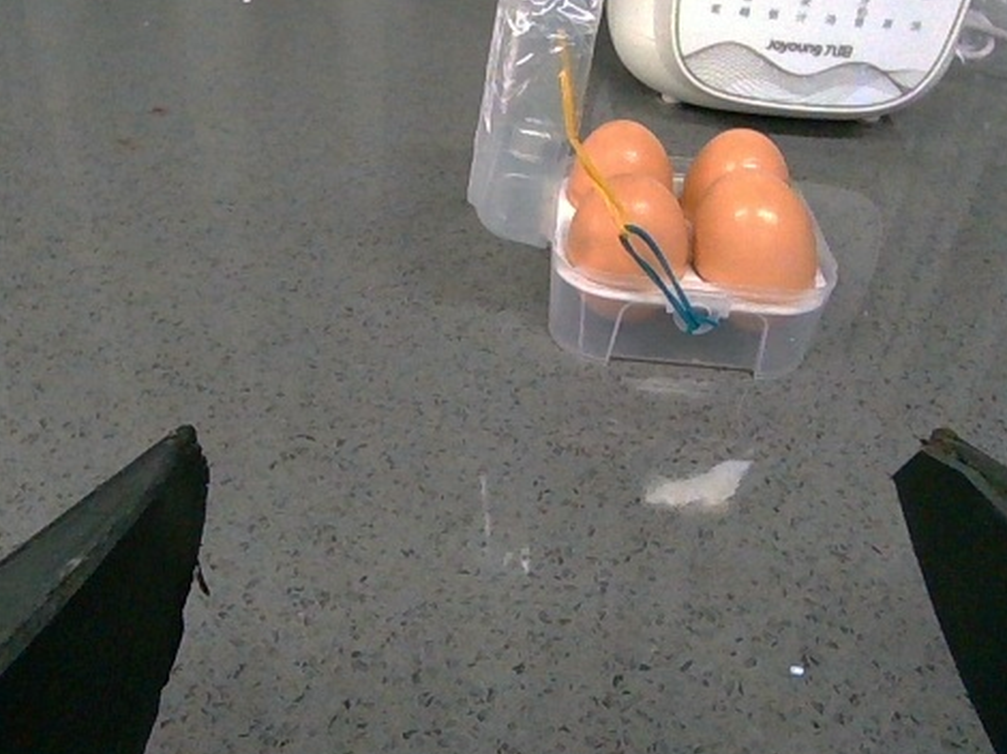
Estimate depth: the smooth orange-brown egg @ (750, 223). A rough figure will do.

Around 0.28 m.

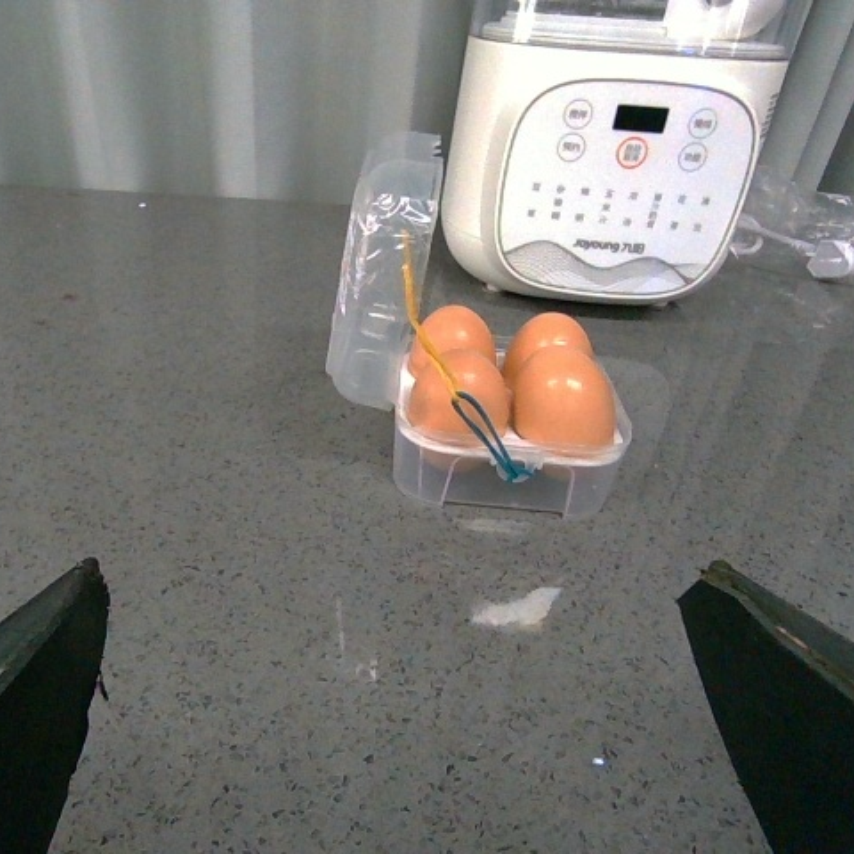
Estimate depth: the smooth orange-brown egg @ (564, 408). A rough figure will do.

Around 0.28 m.

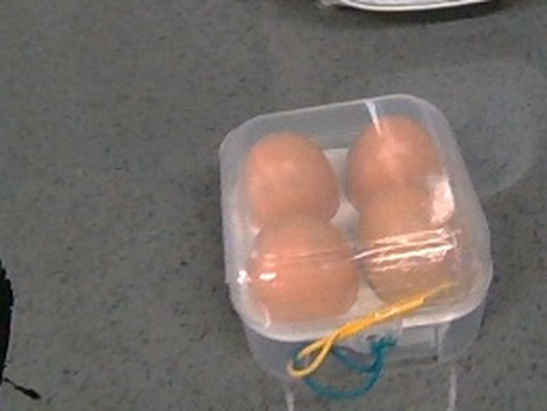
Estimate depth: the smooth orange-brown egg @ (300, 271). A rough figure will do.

Around 0.30 m.

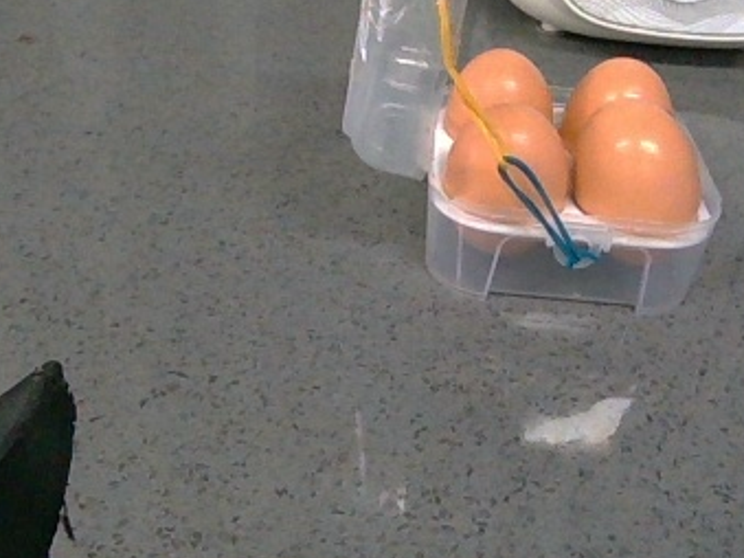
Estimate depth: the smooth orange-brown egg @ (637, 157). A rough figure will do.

Around 0.28 m.

